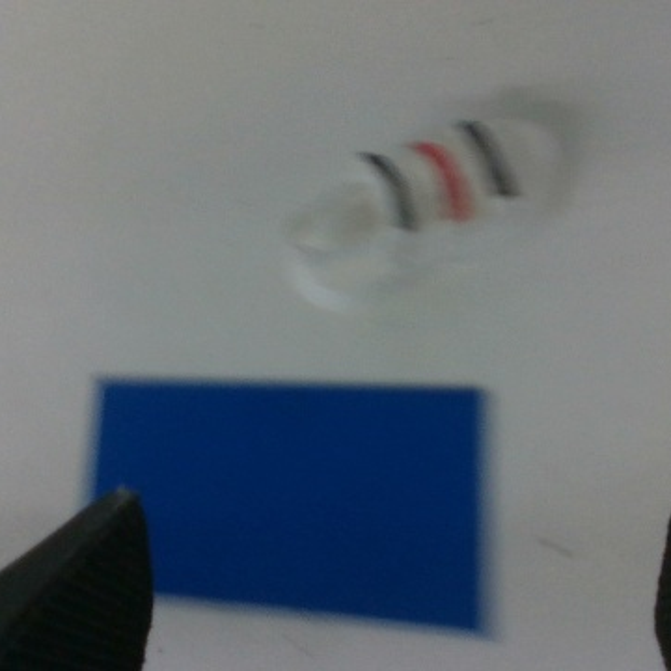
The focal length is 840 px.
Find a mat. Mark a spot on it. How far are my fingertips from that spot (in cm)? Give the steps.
Where the fingertips would meet: at (395, 567), depth ~ 11.9 cm
Mat: at (291, 502), depth ~ 38.4 cm
Forward = object depth - fingertip depth = 38.4 - 11.9 = 26.5 cm
Right of the fingertips ~ -3.1 cm
Down from the fingertips ~ 4.2 cm
Straight-line distance = sqrt(forward**2 + right**2 + down**2) = sqrt(26.5**2 + (-3.1)**2 + 4.2**2) = 27.0 cm
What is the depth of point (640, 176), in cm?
36.9
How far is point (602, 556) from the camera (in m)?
0.34
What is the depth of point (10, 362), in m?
0.45
